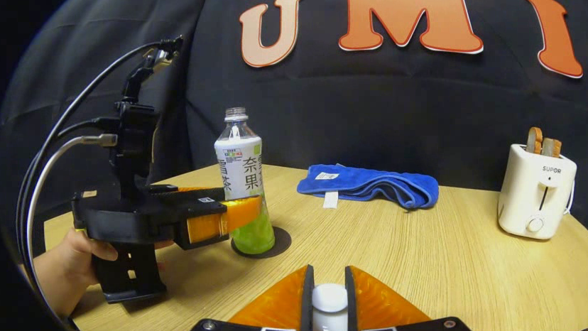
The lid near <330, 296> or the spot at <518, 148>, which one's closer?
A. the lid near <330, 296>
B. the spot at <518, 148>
A
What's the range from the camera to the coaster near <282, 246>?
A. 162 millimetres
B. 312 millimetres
B
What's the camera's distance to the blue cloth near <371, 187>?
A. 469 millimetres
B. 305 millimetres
A
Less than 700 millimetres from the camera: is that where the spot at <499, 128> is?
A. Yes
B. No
A
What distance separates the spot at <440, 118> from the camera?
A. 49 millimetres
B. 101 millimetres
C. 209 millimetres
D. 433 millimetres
D
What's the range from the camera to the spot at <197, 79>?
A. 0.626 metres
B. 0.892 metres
B
